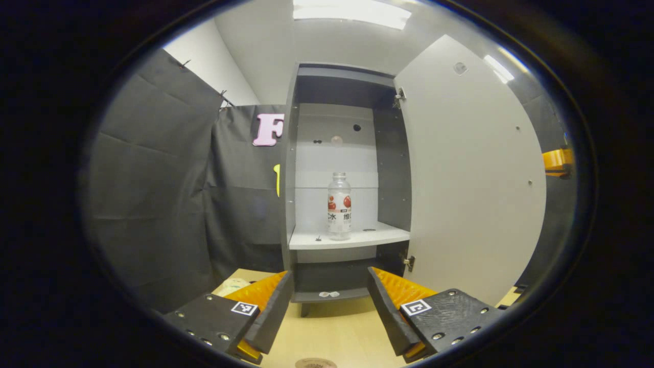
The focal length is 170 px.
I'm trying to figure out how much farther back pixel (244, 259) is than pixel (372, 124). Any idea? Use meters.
0.130 metres more distance.

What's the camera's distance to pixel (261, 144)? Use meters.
1.178 metres or so.

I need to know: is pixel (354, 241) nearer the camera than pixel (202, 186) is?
Yes

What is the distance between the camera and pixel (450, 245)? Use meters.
0.254 metres from the camera.

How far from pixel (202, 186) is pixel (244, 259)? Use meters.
Roughly 0.626 metres in a straight line.

